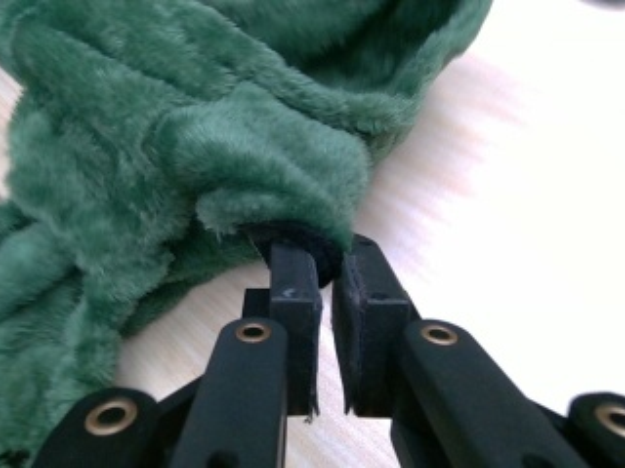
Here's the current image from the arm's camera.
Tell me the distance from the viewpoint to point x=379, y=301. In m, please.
0.074
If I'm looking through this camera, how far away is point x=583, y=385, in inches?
6.1
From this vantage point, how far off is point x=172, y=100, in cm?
10.1
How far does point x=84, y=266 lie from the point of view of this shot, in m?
0.123
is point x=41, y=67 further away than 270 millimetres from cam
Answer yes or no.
No.
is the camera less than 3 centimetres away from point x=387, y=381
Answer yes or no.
No.
